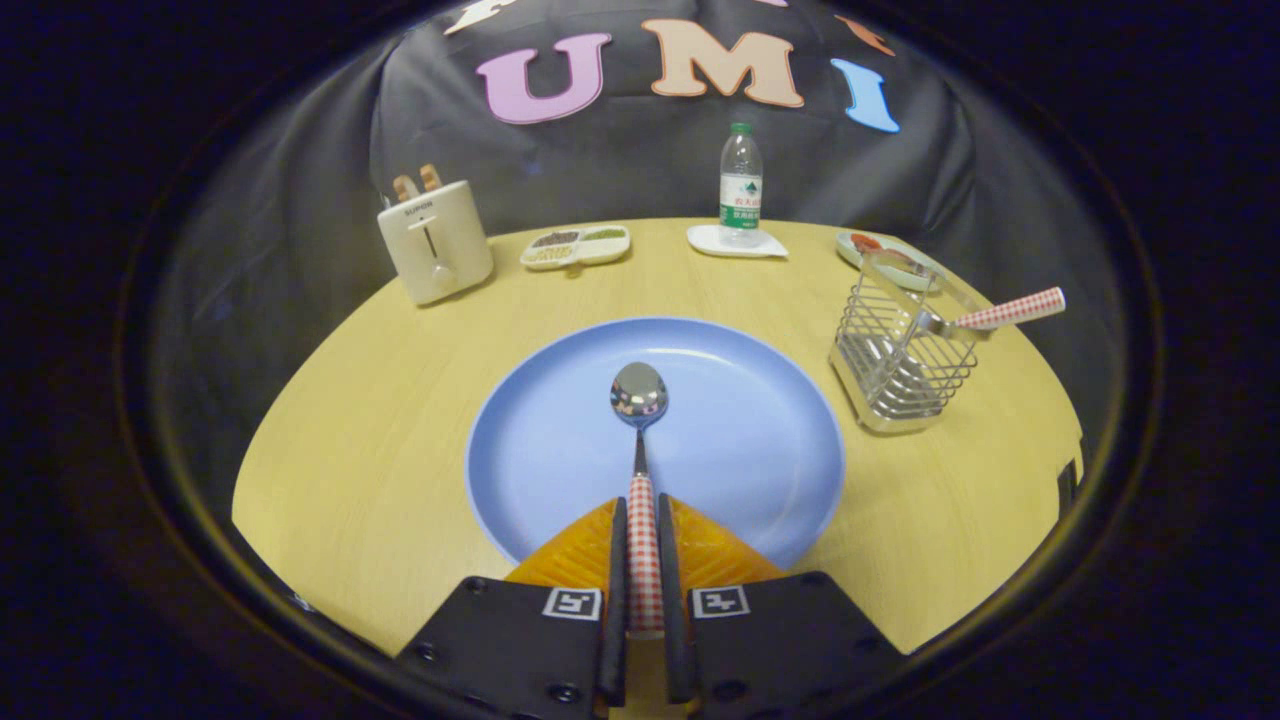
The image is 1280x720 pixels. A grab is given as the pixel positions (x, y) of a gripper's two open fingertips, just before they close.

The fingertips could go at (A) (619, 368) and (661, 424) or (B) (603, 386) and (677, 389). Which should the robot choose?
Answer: B

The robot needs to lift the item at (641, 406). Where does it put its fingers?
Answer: [[595, 394], [681, 388]]

